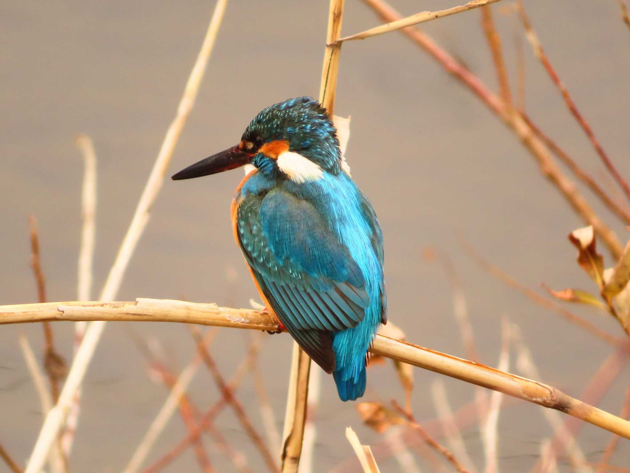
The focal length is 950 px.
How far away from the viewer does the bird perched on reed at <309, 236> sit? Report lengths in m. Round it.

0.37 m.

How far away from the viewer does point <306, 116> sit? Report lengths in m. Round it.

0.39 m.

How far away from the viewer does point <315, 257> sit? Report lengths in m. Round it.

0.37 m.

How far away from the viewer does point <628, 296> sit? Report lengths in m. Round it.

0.31 m.

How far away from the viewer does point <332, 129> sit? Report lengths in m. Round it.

0.40 m.

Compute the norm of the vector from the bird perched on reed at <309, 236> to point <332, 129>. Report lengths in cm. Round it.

5 cm.

